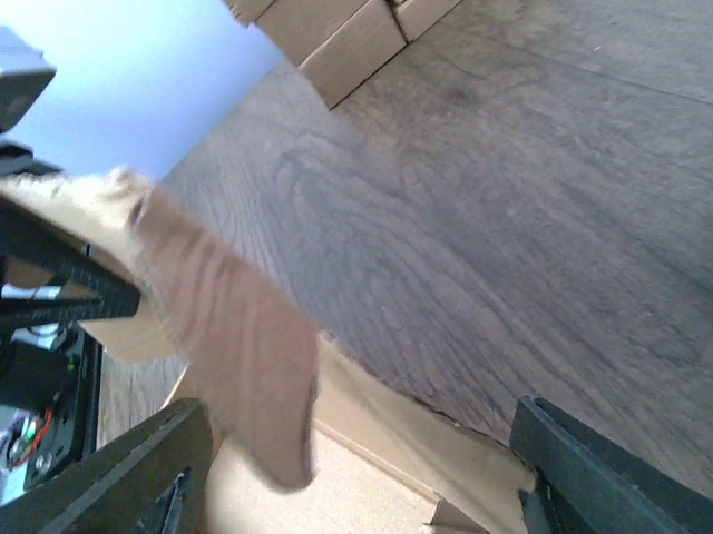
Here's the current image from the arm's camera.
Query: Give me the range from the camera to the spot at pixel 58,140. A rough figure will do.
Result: The camera is 0.59 m from the spot at pixel 58,140.
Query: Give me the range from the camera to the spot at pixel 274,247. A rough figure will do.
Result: The camera is 0.37 m from the spot at pixel 274,247.
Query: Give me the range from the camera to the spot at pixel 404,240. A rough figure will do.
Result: The camera is 0.28 m from the spot at pixel 404,240.
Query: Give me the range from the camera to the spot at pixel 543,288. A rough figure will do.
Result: The camera is 0.21 m from the spot at pixel 543,288.
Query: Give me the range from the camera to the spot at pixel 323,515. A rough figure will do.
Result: The camera is 0.22 m from the spot at pixel 323,515.
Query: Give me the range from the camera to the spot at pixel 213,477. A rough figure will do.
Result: The camera is 0.28 m from the spot at pixel 213,477.
